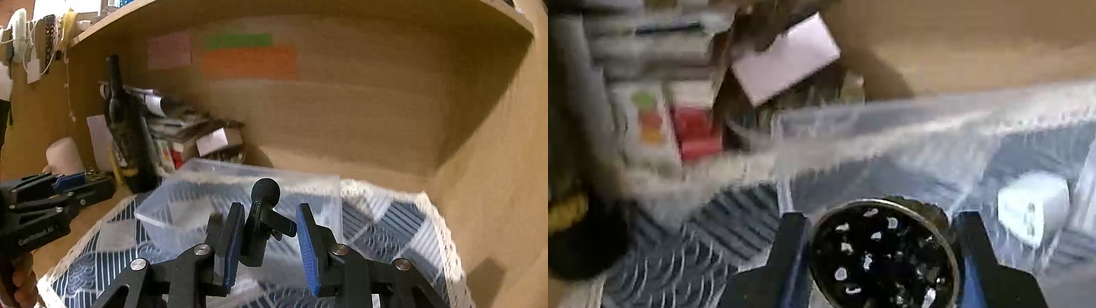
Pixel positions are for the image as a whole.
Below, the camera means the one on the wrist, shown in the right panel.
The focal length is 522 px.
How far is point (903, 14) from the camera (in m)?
0.424
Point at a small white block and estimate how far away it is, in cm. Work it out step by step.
Location: (1032, 207)
Endpoints: (1006, 232), (1061, 178)
Span in the image = sqrt((1061 - 1006)^2 + (232 - 178)^2) = 77 px
True span: about 4.8 cm
Distance from the camera = focal length * true span / span in the image = 522 * 4.8 / 77 = 32.5 cm
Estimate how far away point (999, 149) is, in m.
0.390
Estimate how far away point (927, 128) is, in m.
0.371
